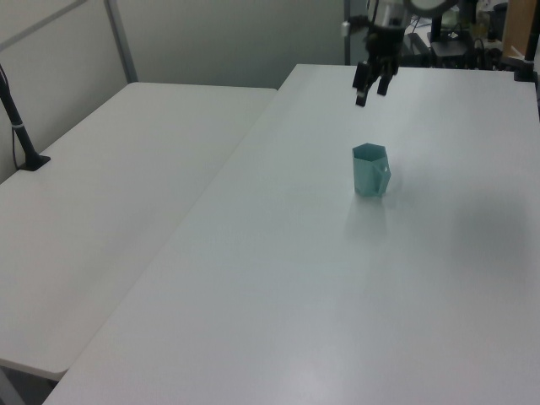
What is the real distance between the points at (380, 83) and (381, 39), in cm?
14.6
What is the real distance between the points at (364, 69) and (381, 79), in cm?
12.5
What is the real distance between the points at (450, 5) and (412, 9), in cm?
6.5
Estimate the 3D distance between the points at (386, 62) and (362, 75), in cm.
8.0
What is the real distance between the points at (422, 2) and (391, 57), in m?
0.230
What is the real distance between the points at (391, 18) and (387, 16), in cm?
0.8
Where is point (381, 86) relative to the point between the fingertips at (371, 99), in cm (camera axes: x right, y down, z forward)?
2.7, -3.3, 1.9
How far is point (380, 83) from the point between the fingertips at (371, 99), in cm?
5.0
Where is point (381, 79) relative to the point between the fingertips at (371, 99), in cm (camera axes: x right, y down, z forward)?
2.6, -4.7, 1.2
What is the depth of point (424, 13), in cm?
91.6
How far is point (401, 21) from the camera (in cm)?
102.9
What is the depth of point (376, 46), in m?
1.069
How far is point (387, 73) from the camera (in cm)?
115.2
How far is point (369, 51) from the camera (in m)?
1.084
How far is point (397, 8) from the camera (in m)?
1.011
